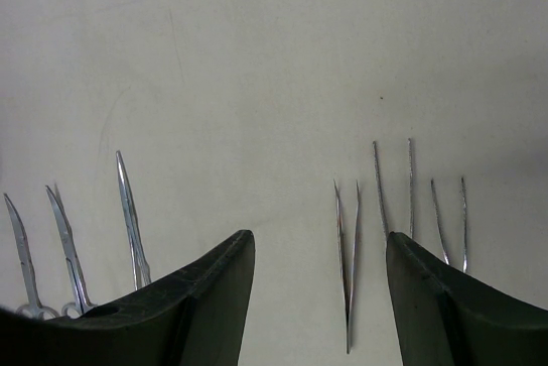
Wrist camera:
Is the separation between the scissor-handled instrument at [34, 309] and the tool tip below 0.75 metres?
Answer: yes
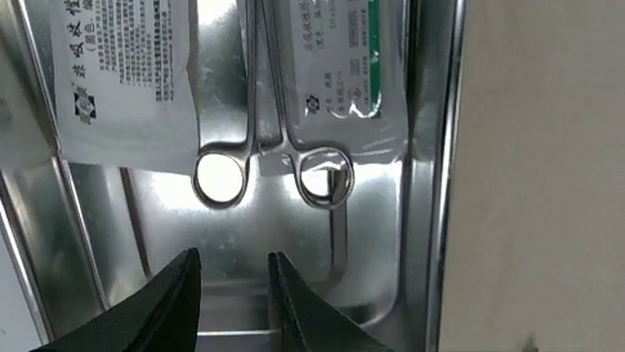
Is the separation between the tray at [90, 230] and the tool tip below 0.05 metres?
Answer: no
